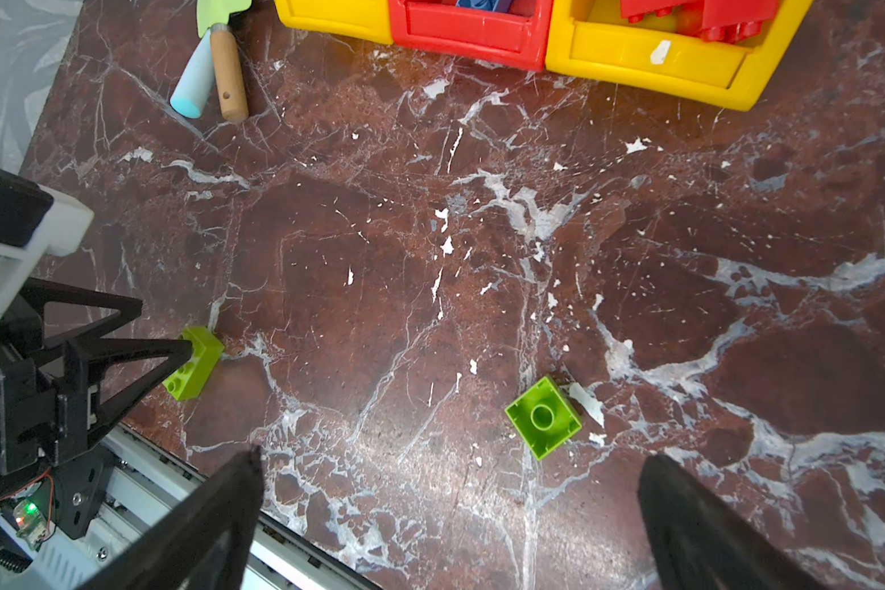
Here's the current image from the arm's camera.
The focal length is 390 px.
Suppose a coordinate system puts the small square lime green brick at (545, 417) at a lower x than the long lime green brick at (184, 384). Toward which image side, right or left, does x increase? left
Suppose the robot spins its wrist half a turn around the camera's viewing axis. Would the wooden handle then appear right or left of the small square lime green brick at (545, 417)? right
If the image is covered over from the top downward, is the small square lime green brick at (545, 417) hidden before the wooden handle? no
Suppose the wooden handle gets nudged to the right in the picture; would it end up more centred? yes
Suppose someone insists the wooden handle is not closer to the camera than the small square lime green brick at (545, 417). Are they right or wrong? right
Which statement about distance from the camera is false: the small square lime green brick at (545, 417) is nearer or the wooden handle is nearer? the wooden handle is nearer
